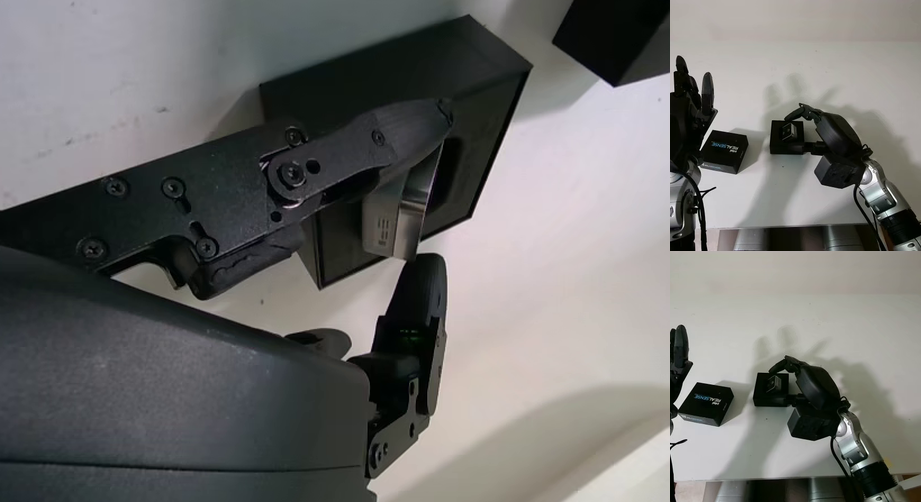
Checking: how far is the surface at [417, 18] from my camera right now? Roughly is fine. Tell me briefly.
6 in, roughly.

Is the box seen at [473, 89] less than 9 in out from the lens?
Yes.

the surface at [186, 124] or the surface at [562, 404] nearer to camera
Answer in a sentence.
The surface at [186, 124] is nearer.

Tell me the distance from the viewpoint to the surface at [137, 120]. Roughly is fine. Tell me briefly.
Close to 5 in.

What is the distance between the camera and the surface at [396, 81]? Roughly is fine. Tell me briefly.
Looks like 6 in.

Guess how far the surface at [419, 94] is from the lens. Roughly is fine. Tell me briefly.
Roughly 5 in.

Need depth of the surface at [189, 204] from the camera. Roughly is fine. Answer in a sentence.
It's roughly 3 in from the lens.

